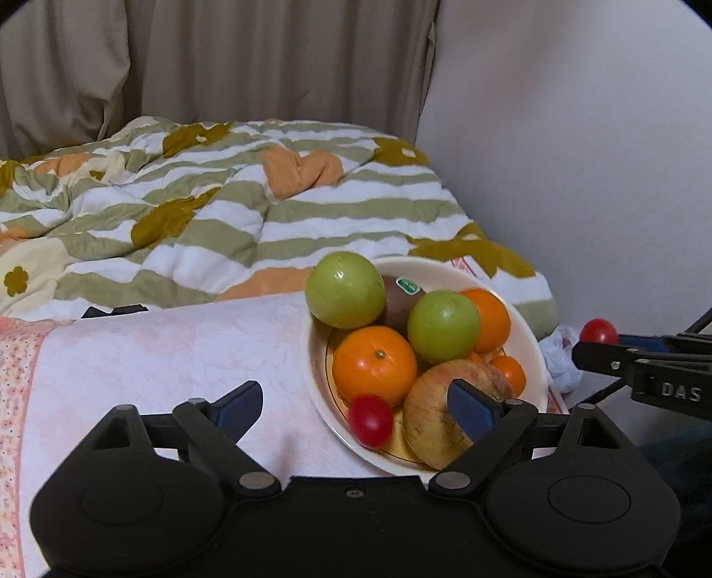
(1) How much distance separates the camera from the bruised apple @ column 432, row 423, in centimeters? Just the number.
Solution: 17.5
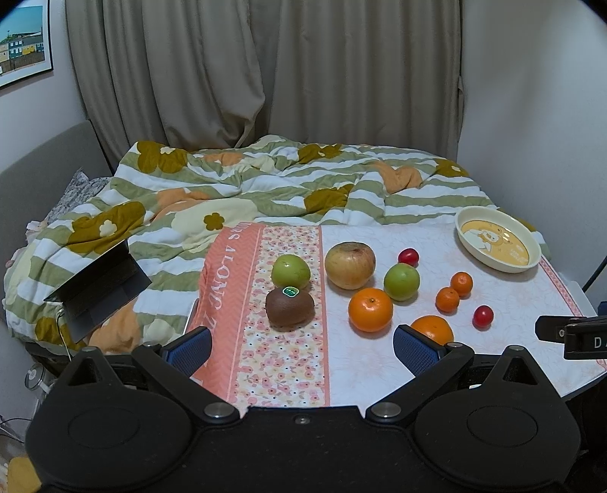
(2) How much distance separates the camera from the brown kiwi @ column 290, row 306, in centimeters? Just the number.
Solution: 35.3
